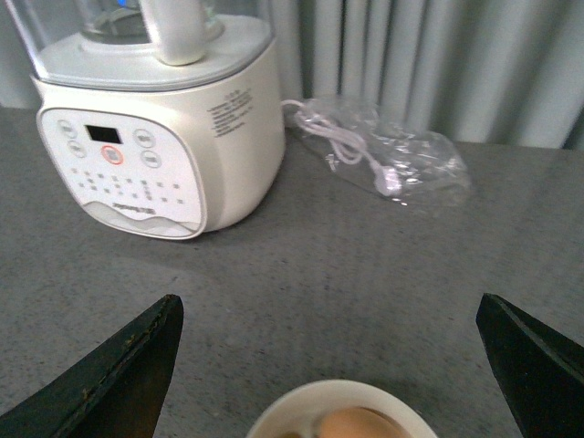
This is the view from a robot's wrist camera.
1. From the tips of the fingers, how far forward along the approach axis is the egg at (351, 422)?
1.9 in
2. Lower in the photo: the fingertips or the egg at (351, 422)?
The egg at (351, 422)
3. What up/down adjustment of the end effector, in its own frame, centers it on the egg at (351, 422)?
Down by 5.4 in
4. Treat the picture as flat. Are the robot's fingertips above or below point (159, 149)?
Below
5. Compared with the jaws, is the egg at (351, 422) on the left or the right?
Right
